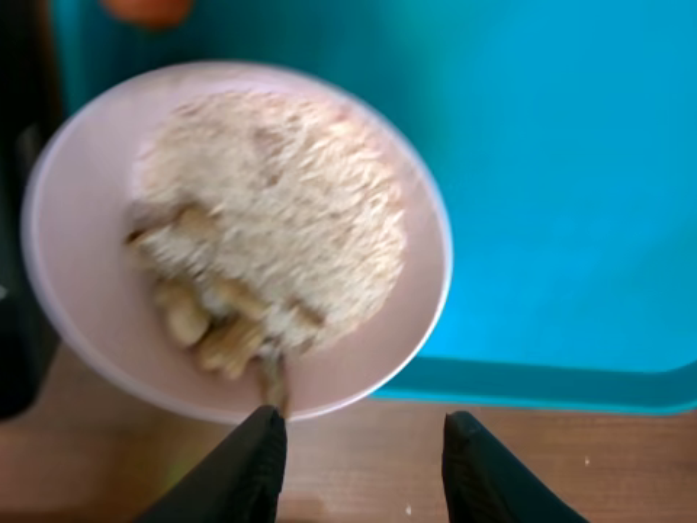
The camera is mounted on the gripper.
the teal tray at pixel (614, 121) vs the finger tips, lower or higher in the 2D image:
Higher
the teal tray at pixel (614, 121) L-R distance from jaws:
Right by 92 millimeters
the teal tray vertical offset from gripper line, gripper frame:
Up by 43 millimeters
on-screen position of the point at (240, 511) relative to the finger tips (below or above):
Below
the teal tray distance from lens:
171 millimeters
